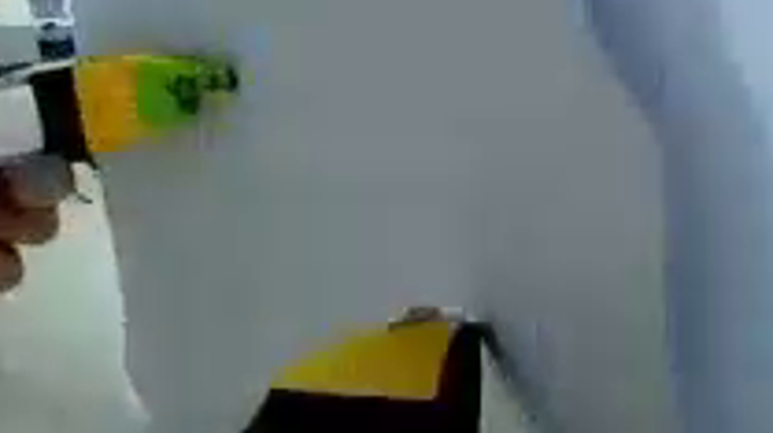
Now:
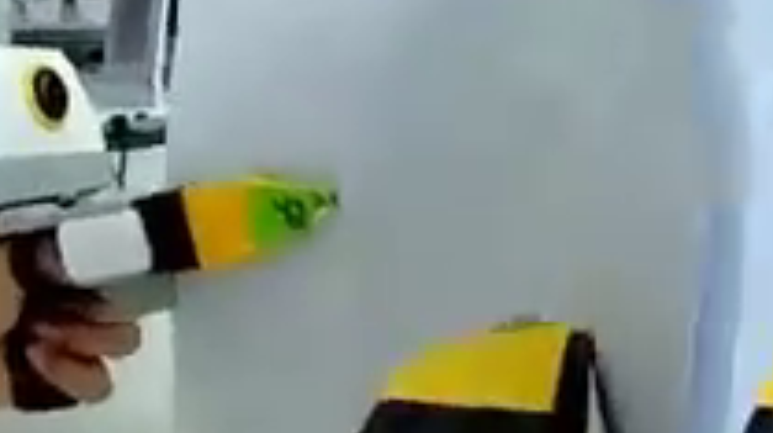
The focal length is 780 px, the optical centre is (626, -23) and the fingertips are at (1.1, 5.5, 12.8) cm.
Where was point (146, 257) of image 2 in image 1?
[38, 136]
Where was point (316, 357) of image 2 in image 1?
[238, 259]
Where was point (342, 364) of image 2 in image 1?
[266, 269]
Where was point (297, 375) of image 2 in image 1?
[221, 280]
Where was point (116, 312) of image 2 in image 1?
[29, 196]
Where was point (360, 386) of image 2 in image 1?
[284, 304]
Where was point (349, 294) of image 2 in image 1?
[267, 189]
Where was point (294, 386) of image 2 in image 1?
[218, 294]
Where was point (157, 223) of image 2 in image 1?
[48, 101]
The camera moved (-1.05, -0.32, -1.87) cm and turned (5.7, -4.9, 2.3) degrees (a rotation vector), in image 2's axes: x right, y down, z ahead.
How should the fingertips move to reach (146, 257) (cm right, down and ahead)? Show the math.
Match in image 1: (38, 136)
Lens distortion: too large to triangulate
Estimated depth ≈ 21.6 cm
Right of the camera ≈ -16.3 cm
Down from the camera ≈ 9.5 cm
Offset = (right, down, depth) − fingertips = (-16.3, 9.5, 21.6) − (1.1, 5.5, 12.8) = (-17.4, 4.0, 8.8) cm
Would closing now pinch that exact spot? no
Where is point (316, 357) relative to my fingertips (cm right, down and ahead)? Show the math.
Match in image 1: (238, 259)
Lens distortion: too large to triangulate
Estimated depth ≈ 22.8 cm
Right of the camera ≈ -10.6 cm
Down from the camera ≈ 12.9 cm
Offset = (right, down, depth) − fingertips = (-10.6, 12.9, 22.8) − (1.1, 5.5, 12.8) = (-11.7, 7.4, 10.0) cm
Would closing now pinch that exact spot? no
